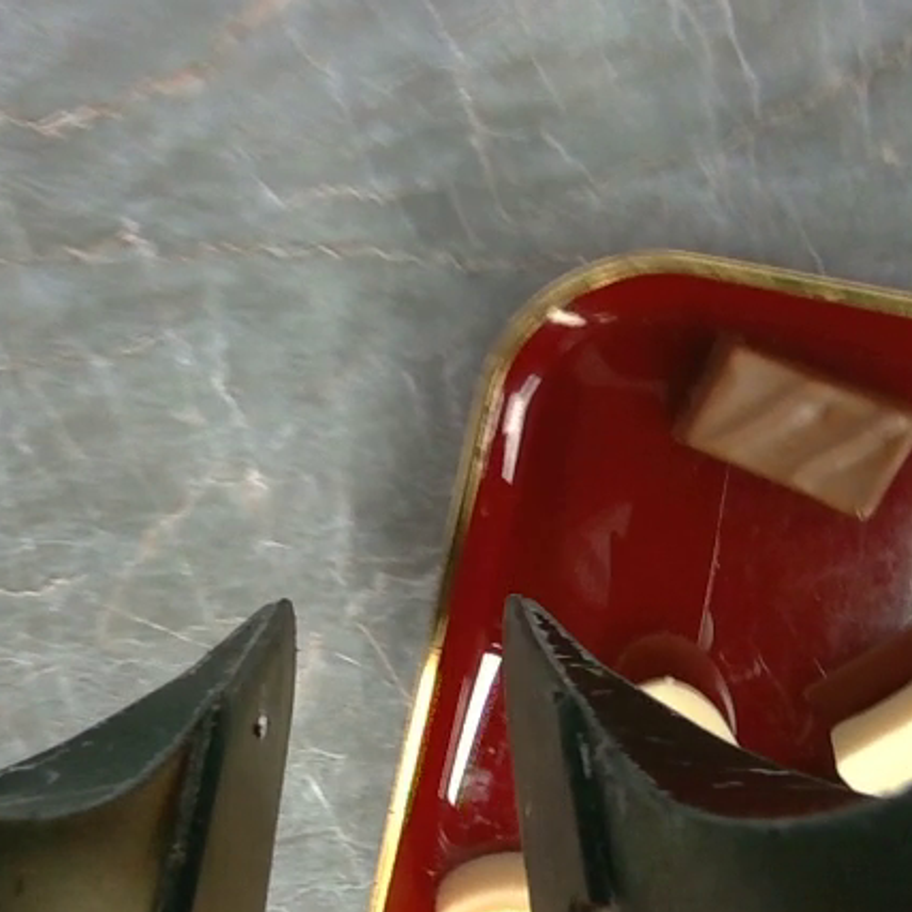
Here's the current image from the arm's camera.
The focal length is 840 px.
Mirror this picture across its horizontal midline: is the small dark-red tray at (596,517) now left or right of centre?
Right
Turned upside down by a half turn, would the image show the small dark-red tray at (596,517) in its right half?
No
